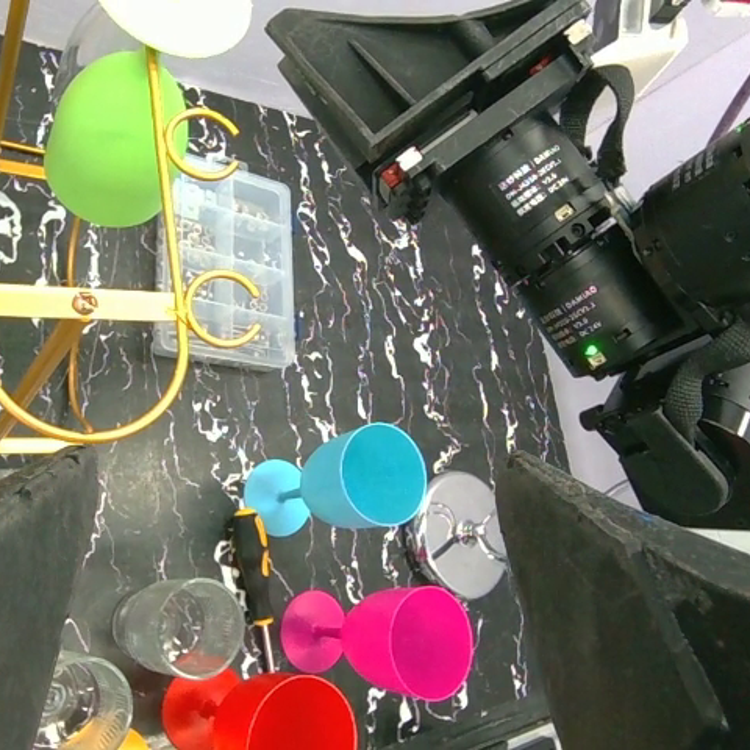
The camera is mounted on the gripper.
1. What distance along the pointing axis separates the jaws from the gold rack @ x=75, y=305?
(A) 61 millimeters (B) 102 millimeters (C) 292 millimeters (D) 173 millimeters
B
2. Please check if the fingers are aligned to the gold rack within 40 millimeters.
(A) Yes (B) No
B
